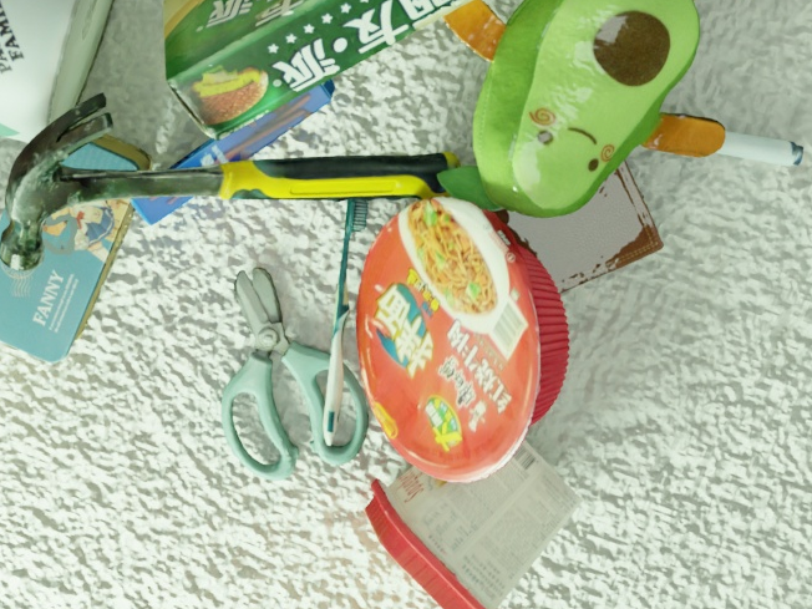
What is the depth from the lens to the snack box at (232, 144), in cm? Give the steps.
Edge pixels: (137, 212), (329, 81)
True size across the line of sight: about 16.7 cm
Size in the image = sqrt((329 - 137)^2 + (212 - 81)^2) = 232 px
Focal length: about 1140 px
Depth = focal length * true size / size in the image = 1140 * 16.7 / 232 = 82.1 cm
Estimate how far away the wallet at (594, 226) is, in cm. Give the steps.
Edge pixels: (529, 247), (644, 200)
True size across the line of sight: about 9.0 cm
Size in the image = sqrt((644 - 529)^2 + (247 - 200)^2) = 124 px
Depth = focal length * true size / size in the image = 1140 * 9.0 / 124 = 82.7 cm
